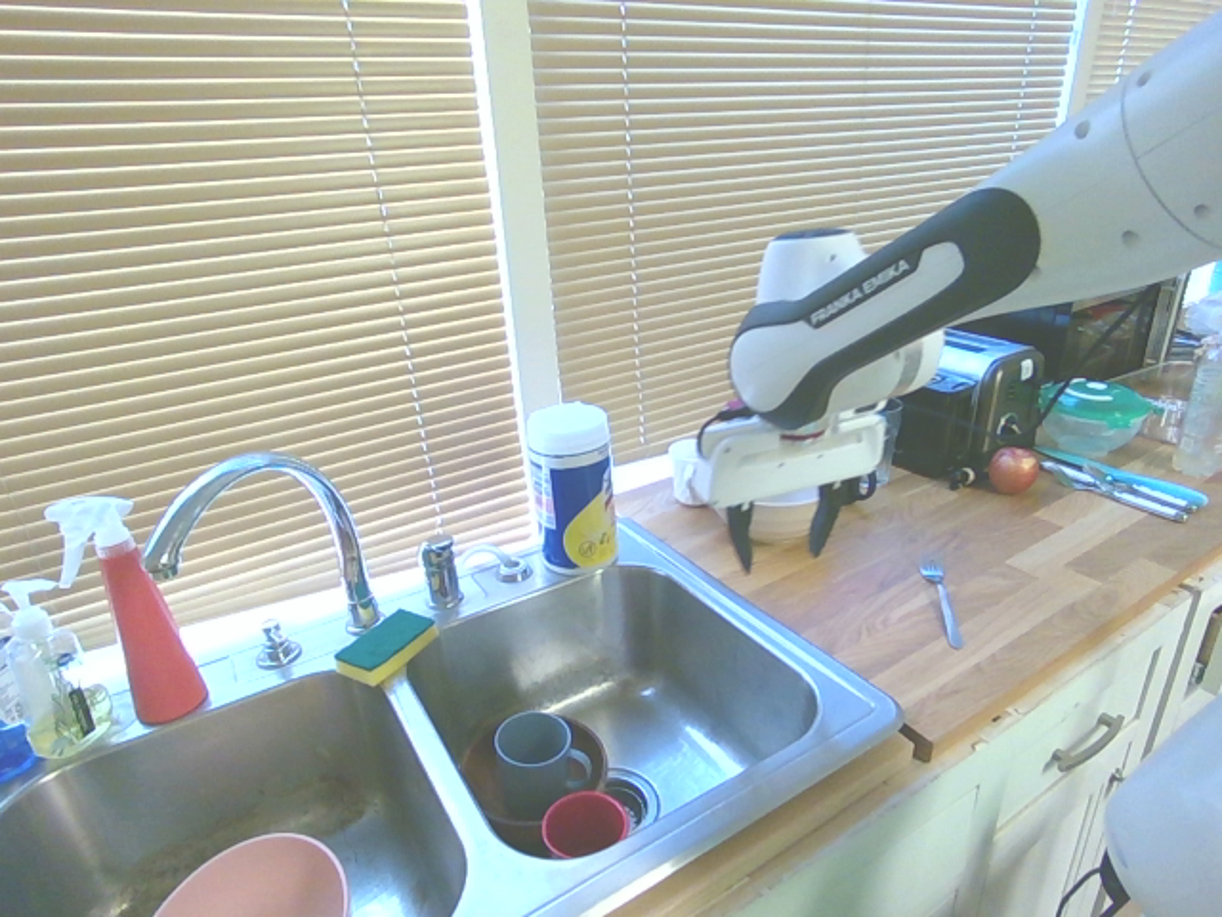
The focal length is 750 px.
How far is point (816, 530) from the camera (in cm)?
81.0
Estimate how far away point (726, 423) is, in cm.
71.3
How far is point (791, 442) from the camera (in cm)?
71.7
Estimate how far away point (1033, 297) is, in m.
0.426
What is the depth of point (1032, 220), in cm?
40.3
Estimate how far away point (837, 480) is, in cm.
78.0
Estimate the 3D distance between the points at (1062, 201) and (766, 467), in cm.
37.6
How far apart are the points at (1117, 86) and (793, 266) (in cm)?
27.0
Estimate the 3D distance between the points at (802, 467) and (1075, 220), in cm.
38.1
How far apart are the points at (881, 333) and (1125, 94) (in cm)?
16.8
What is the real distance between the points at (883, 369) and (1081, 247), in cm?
18.3
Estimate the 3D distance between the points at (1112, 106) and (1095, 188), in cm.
4.2
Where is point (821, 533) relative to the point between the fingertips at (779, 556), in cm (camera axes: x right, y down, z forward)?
4.3, -2.6, -1.0
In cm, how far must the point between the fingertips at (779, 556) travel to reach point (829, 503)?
8.0
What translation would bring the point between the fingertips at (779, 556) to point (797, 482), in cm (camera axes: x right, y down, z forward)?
0.3, -8.3, -6.3
